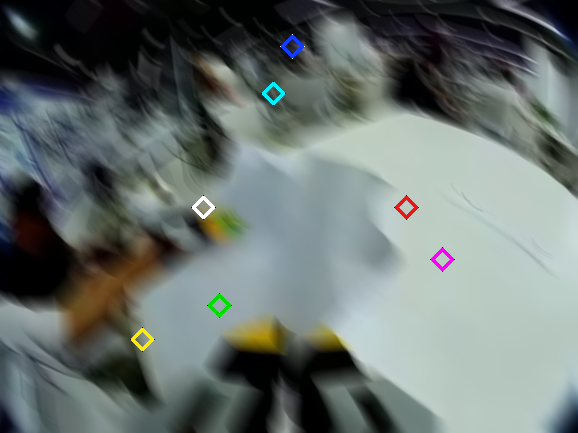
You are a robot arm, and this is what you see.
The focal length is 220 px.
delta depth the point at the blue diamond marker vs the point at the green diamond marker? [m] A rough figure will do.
3.45 m

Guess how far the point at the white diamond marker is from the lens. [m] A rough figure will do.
0.45 m

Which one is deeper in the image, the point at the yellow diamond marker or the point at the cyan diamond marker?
The point at the cyan diamond marker

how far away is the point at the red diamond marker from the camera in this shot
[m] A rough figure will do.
0.34 m

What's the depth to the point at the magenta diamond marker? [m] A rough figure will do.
0.24 m

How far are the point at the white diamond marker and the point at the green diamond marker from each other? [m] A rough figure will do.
0.26 m

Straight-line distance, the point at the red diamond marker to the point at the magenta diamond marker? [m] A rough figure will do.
0.12 m

